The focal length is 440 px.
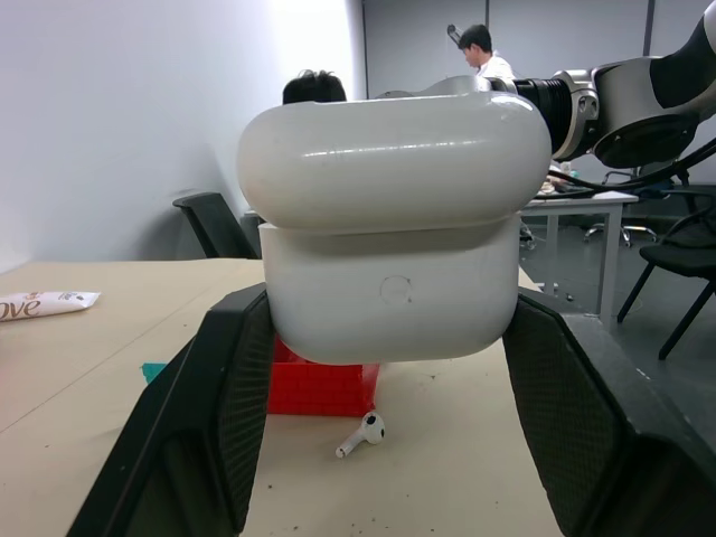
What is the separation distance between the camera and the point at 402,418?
27.6 cm

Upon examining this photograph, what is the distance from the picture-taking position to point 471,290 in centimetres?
8.1

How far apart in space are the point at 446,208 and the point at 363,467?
20.1cm

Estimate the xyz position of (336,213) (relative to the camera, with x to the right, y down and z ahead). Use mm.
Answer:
(-3, -9, 72)

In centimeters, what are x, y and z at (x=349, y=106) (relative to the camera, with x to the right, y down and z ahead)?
(0.0, -2.8, 7.5)

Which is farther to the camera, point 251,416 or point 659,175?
point 659,175

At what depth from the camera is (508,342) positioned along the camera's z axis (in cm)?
9.5

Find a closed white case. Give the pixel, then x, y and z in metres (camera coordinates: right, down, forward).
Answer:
(392, 224), at (0.007, -0.008, 0.074)

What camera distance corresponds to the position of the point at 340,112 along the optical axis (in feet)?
0.24

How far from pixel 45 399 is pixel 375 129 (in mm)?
370

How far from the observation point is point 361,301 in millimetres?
82

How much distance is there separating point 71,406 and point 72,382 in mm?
43

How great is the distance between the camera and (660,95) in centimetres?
30.1

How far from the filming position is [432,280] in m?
0.08

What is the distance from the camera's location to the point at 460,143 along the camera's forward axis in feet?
0.23

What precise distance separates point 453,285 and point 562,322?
0.76 inches

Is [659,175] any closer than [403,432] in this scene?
No

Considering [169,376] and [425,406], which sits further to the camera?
[425,406]
